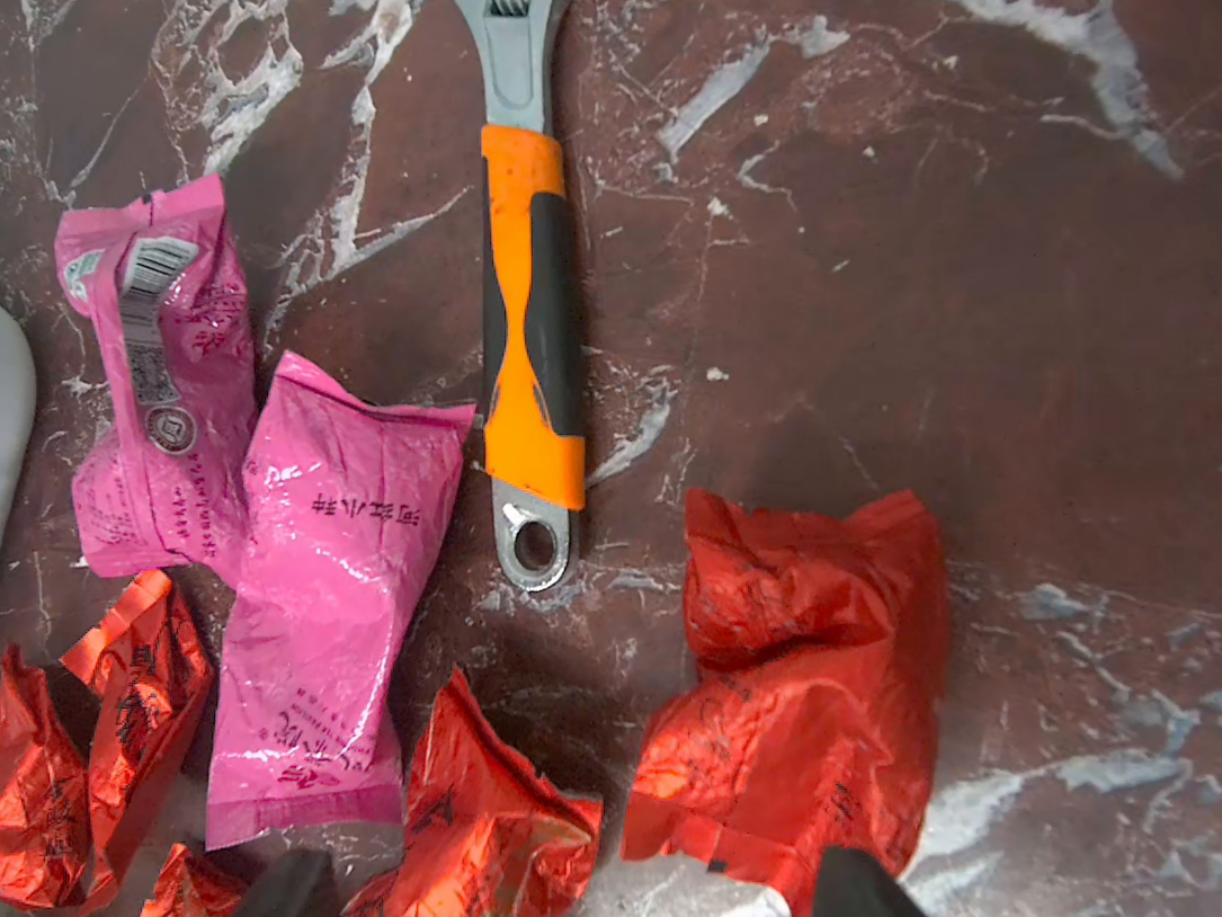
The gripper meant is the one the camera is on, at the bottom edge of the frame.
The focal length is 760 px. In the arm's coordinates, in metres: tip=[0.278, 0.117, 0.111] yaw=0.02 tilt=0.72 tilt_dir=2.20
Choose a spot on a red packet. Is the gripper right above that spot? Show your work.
Red packet: pixel (786, 762)
Spot straight below the gripper: (718, 756)
Gap right in the image ≈ 0.013 m
Gap up in the image ≈ 0.000 m
Image right, in the arm's axes = (cos(yaw), sin(yaw)) = (cos(0.02), sin(0.02)) = (1.000, 0.020)
Image up, in the arm's axes = (-sin(yaw), cos(yaw)) = (-0.020, 1.000)
Move = gap right · image right + gap up · image up = 0.013 · (1.000, 0.020) + 0.000 · (-0.020, 1.000) = (0.013, 0.000) m
New position = tip + move = (0.278, 0.117) + (0.013, 0.000) = (0.291, 0.117) m
Length of the move = √(0.013² + 0.000²) = 0.013 m
Lined up (within 0.02 m)? 0.013 < 0.02, so yes
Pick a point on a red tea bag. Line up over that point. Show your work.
Red tea bag: pixel (20, 766)
Spot straight below the gripper: (718, 756)
Gap right in the image ≈ -0.256 m
Gap up in the image ≈ -0.037 m
Image right, in the arm's axes = (cos(yaw), sin(yaw)) = (cos(0.02), sin(0.02)) = (1.000, 0.020)
Image up, in the arm's axes = (-sin(yaw), cos(yaw)) = (-0.020, 1.000)
Move = gap right · image right + gap up · image up = -0.256 · (1.000, 0.020) + (-0.037) · (-0.020, 1.000) = (-0.255, -0.042) m
New position = tip + move = (0.278, 0.117) + (-0.255, -0.042) = (0.023, 0.075) m
Length of the move = √((-0.255)² + (-0.042)²) = 0.258 m
Lined up to begin with (within 0.02 m)? 0.258 ≥ 0.02, so no
